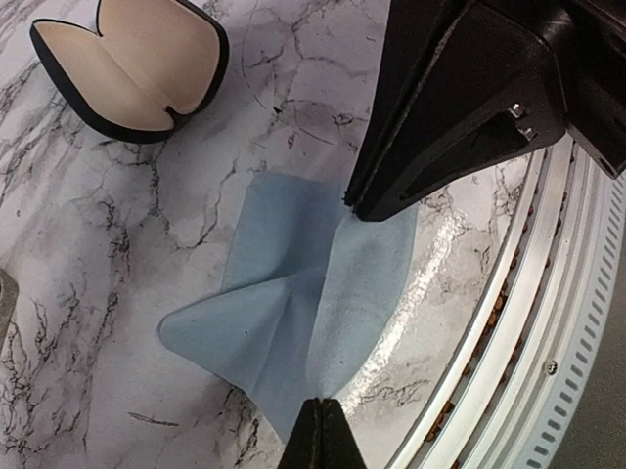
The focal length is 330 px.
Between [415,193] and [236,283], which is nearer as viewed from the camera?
[415,193]

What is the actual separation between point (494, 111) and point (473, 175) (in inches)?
5.82

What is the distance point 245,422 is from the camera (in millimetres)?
150

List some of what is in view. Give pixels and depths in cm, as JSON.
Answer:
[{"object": "marble", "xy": [108, 244], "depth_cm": 16.1}, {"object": "blue cloth", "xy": [279, 322], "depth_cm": 15.7}, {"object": "open case", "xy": [132, 59], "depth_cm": 18.1}]

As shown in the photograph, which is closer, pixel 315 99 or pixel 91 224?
pixel 91 224

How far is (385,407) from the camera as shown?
0.525 feet

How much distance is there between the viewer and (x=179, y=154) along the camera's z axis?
178mm

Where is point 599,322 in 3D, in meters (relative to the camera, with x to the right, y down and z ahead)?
(0.220, 0.064, 0.190)

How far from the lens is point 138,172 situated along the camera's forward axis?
0.567 feet

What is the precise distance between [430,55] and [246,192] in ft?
0.420

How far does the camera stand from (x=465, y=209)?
0.630 ft

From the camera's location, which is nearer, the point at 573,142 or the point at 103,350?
the point at 103,350

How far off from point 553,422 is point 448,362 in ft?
0.358

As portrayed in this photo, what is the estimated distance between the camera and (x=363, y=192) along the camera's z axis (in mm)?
108

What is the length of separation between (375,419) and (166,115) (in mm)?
209

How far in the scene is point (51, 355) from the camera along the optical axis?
142 mm

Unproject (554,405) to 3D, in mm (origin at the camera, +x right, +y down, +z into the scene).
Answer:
(165, 115, 171)

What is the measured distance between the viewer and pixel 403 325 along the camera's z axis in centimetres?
17.1
